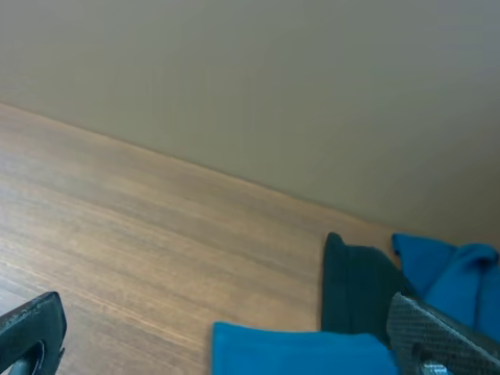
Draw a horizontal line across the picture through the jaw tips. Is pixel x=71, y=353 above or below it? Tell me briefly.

In the picture, pixel x=71, y=353 is below the jaw tips.

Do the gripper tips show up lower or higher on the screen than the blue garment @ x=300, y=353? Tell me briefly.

The gripper tips are higher in the photo.

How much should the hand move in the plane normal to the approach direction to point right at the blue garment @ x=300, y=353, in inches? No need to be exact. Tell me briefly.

Move 2 inches right and 7 inches down.

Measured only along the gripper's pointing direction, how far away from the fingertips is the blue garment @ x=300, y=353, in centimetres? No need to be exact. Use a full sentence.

Only counting the approach direction, the blue garment @ x=300, y=353 is forward of the fingertip plane by 14 centimetres.

